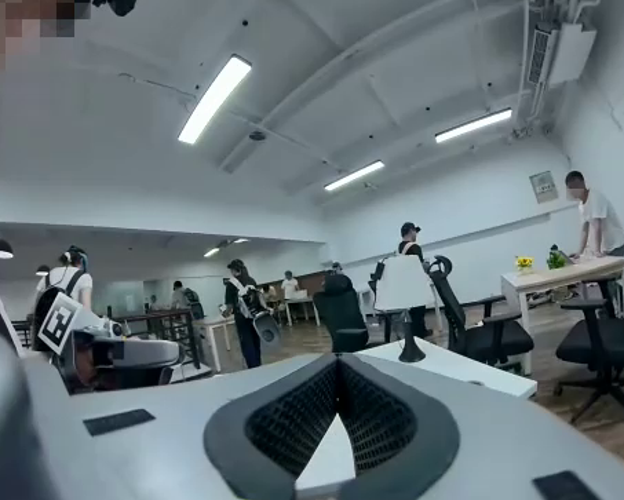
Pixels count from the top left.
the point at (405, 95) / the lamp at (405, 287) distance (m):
3.26
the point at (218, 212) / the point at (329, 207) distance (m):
3.02
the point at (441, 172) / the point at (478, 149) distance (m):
0.91
